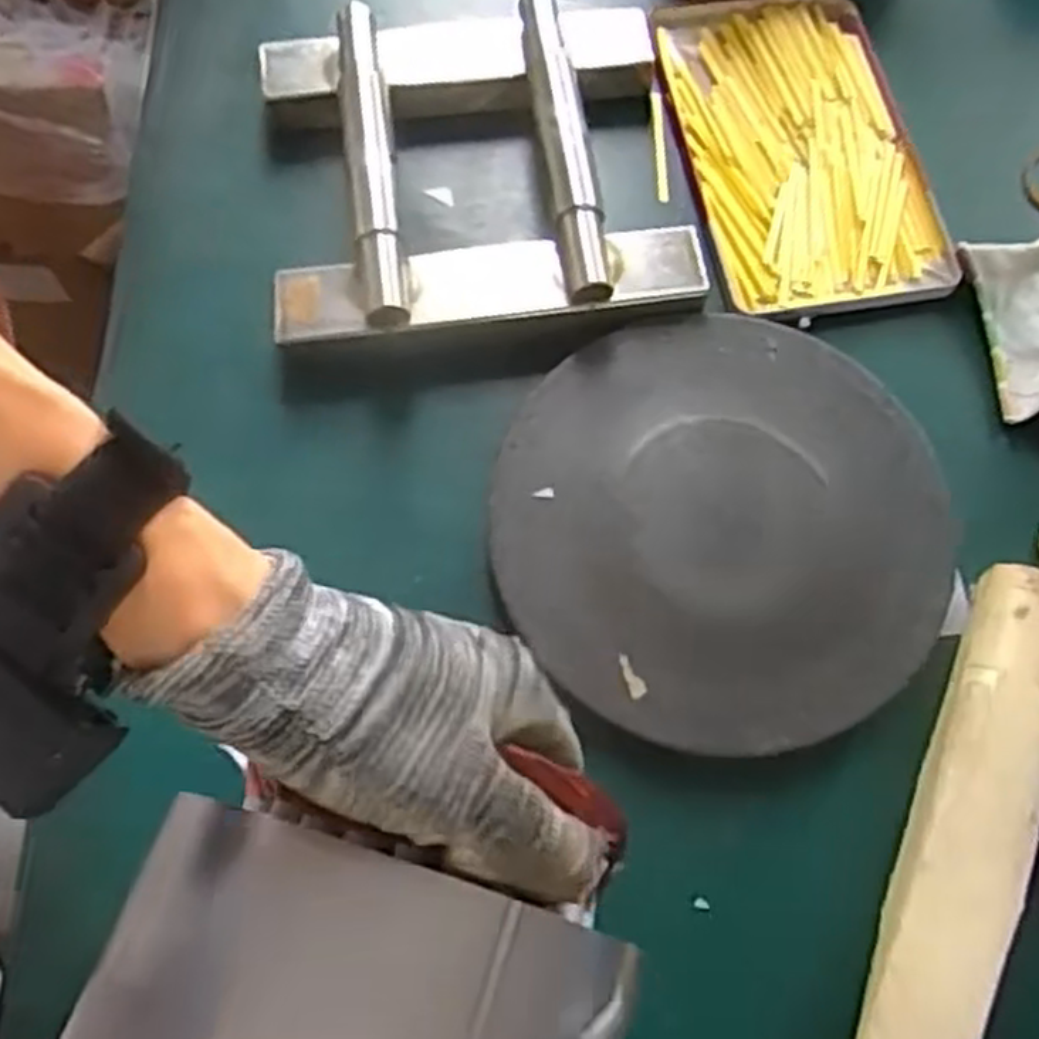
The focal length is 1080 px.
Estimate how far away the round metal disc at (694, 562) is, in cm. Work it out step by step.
Endpoints: (486, 535), (957, 535)
Real span ≈ 20.1 cm
Span in pixels = 957 - 486 = 471 px
Depth = focal length * real span / span in pixels = 1080 * 20.1 / 471 = 46.1 cm
